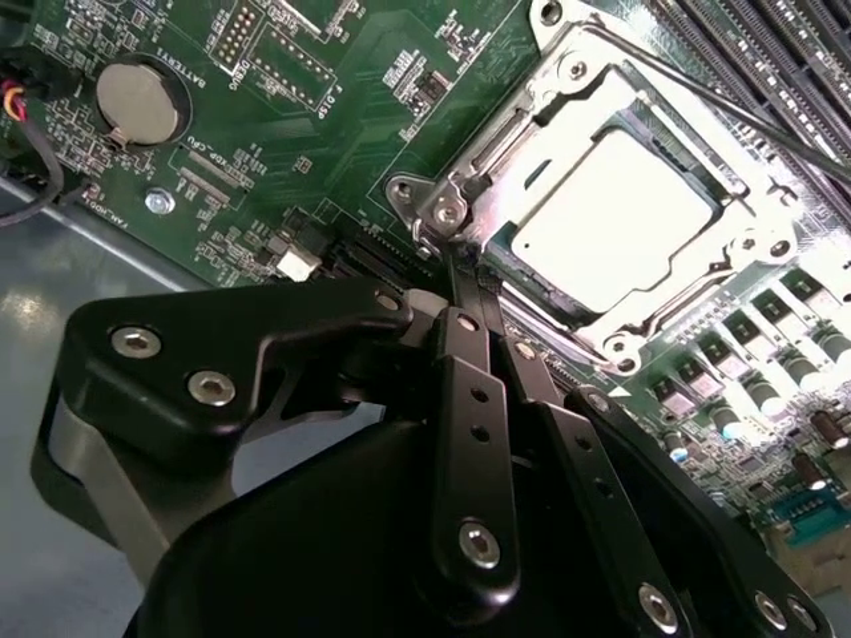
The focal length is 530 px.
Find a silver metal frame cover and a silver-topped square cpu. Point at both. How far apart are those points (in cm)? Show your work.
Silver metal frame cover: at (532, 160), depth: about 13.2 cm
Silver-topped square cpu: at (612, 214), depth: about 13.9 cm
Gap across the image: about 2.6 cm
Depth gap = 13.9 - 13.2 = 0.7 cm
Distance = sqrt(gap across the image^2 + depth gap^2) = sqrt(2.6^2 + 0.7^2) = 2.7 cm
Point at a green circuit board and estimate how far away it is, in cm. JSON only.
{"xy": [334, 120], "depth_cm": 13.6}
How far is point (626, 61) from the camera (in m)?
0.123
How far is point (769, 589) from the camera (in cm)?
8.0
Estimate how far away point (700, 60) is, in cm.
12.3
